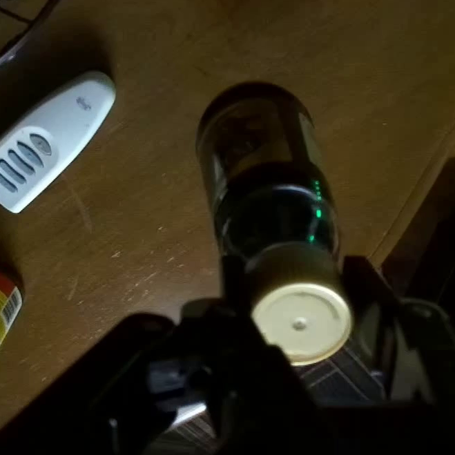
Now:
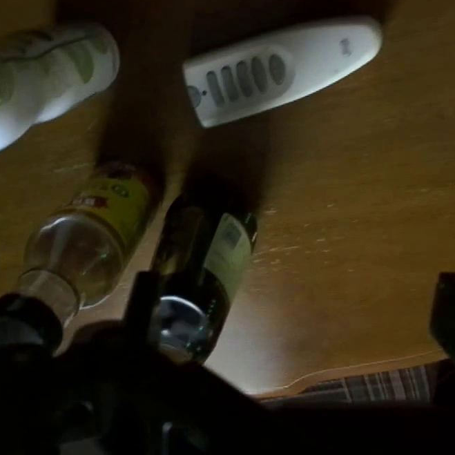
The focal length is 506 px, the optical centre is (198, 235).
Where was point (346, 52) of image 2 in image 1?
[86, 106]
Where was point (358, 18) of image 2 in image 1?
[82, 77]
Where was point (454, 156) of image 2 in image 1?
hidden
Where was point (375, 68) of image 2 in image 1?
[126, 104]
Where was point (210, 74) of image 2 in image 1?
out of view
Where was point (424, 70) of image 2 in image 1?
[166, 89]
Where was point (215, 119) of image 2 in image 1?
[19, 203]
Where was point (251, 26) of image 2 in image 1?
[9, 116]
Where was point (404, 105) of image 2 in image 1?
[168, 123]
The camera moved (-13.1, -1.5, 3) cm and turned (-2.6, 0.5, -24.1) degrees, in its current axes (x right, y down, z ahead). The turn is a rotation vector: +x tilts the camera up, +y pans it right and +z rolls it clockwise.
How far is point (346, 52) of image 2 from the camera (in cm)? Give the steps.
Same point in image 1: (86, 106)
Lens distortion: small
With the camera's turn undone = (86, 106) rotated by (2.6, -0.5, 24.1) degrees = (148, 45)
Disparity in x = 148 - 346 = -198 px
Pixels from centre = 148 - 198 = -50 px
Depth = (focal length × move right - pixels from centre × move ahead) / disparity = (506 × (-13.1) - (-50) × 3) / (-198) = (-6628.6 - (-150)) / (-198) = -6478.6 / (-198) = 32.7 cm
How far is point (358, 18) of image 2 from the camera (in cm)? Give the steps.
Same point in image 1: (82, 77)
Lens distortion: small
With the camera's turn undone = (82, 77) rotated by (2.6, -0.5, 24.1) degrees = (156, 16)
Disparity in x = 156 - 358 = -202 px
Pixels from centre = 156 - 198 = -42 px
Depth = (focal length × move right - pixels from centre × move ahead) / disparity = (506 × (-13.1) - (-42) × 3) / (-202) = (-6628.6 - (-126)) / (-202) = -6502.6 / (-202) = 32.2 cm
